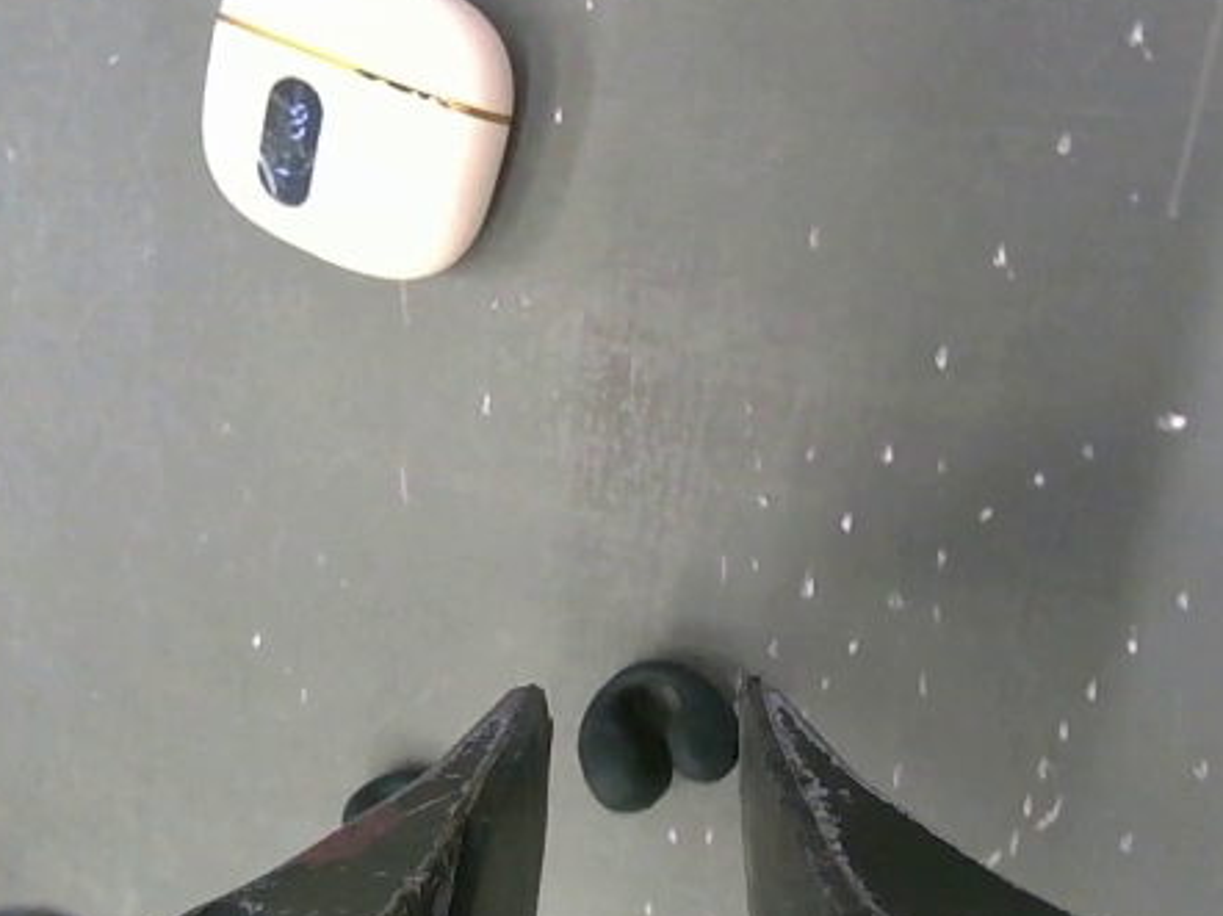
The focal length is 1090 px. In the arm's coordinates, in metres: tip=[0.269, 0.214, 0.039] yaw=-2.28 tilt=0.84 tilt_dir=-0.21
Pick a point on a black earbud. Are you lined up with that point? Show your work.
Black earbud: pixel (657, 720)
Spot straight below the gripper: (729, 667)
Gap right in the image ≈ -0.010 m
Gap up in the image ≈ -0.008 m
Image right, in the arm's axes = (cos(yaw), sin(yaw)) = (cos(-2.28), sin(-2.28)) = (-0.651, -0.759)
Image up, in the arm's axes = (-sin(yaw), cos(yaw)) = (0.759, -0.651)
Move = gap right · image right + gap up · image up = -0.010 · (-0.651, -0.759) + (-0.008) · (0.759, -0.651) = (0.000, 0.013) m
Target = tip + move = (0.269, 0.214) + (0.000, 0.013) = (0.269, 0.227) m
Distance to move = √(0.000² + 0.013²) = 0.013 m
Lined up (within 0.02 m)? 0.013 < 0.02, so yes
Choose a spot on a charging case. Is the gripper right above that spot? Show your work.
Charging case: pixel (355, 120)
Spot straight below the gripper: (729, 667)
Gap right in the image ≈ -0.050 m
Gap up in the image ≈ 0.083 m
Image right, in the arm's axes = (cos(yaw), sin(yaw)) = (cos(-2.28), sin(-2.28)) = (-0.651, -0.759)
Image up, in the arm's axes = (-sin(yaw), cos(yaw)) = (0.759, -0.651)
Move = gap right · image right + gap up · image up = -0.050 · (-0.651, -0.759) + 0.083 · (0.759, -0.651) = (0.096, -0.016) m
Target = tip + move = (0.269, 0.214) + (0.096, -0.016) = (0.365, 0.198) m
Distance to move = √(0.096² + (-0.016)²) = 0.097 m
Lined up (within 0.02 m)? 0.097 ≥ 0.02, so no
